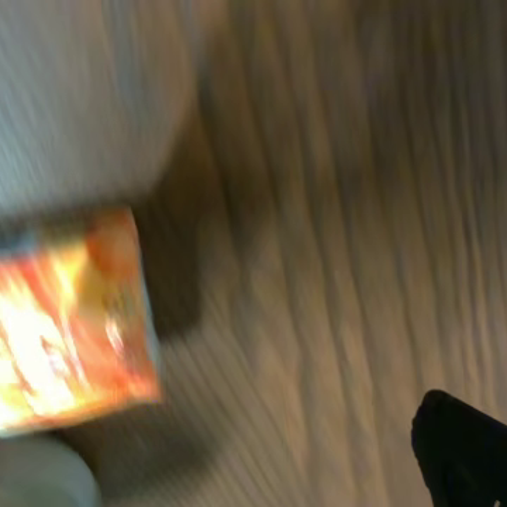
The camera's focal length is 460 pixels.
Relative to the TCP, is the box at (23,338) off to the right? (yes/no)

No.

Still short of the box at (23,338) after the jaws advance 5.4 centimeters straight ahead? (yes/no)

No.

